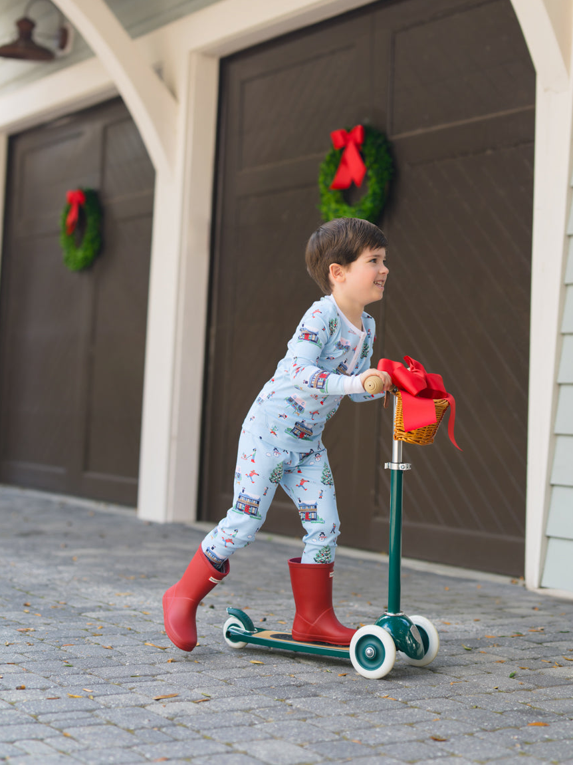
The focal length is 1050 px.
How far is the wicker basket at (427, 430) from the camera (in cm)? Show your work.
Opposite edges: (396, 397), (448, 406)
True span ~ 14.9 cm
Apparent span = sqrt((448 - 396)**2 + (406 - 397)**2) = 53 px
Distance from the camera = focal length * true span / apparent span = 1050 * 14.9 / 53 = 295.2 cm
